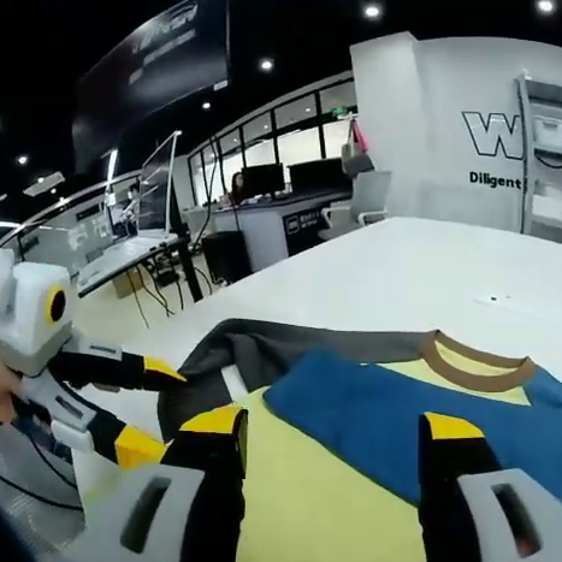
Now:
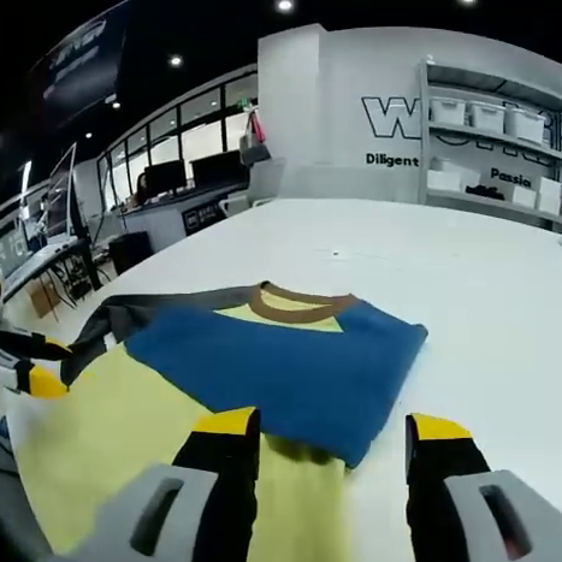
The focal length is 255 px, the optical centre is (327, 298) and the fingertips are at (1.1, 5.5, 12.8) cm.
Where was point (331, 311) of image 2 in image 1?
[517, 378]
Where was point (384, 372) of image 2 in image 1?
out of view
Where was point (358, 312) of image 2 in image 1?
[540, 381]
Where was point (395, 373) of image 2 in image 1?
out of view
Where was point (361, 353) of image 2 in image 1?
[551, 433]
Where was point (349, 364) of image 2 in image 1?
[544, 446]
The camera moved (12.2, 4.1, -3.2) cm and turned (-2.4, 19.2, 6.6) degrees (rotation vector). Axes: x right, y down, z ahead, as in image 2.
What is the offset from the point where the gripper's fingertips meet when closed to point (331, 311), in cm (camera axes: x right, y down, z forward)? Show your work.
Same point in image 1: (517, 378)
Lens distortion: too large to triangulate
Estimated depth ≈ 29.1 cm
Right of the camera = (x - centre x) · depth / focal length = (331 - 327) · 29.1 / 255 = 0.5 cm
Down from the camera = (y - centre y) · depth / focal length = (311 - 298) · 29.1 / 255 = 1.5 cm
Offset = (right, down, depth) - fingertips = (0.5, 1.5, 29.1) - (1.1, 5.5, 12.8) = (-0.6, -4.0, 16.3) cm
Is that point where the fingertips would close? no
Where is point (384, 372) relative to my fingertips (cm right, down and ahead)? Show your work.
Same point in image 1: out of view, so can't triangulate
Estimated depth ≈ 19.7 cm
Right of the camera ≈ 4.6 cm
Down from the camera ≈ 6.0 cm
Offset = (right, down, depth) - fingertips = (4.6, 6.0, 19.7) - (1.1, 5.5, 12.8) = (3.5, 0.5, 6.9) cm
Is that point where the fingertips would close? no
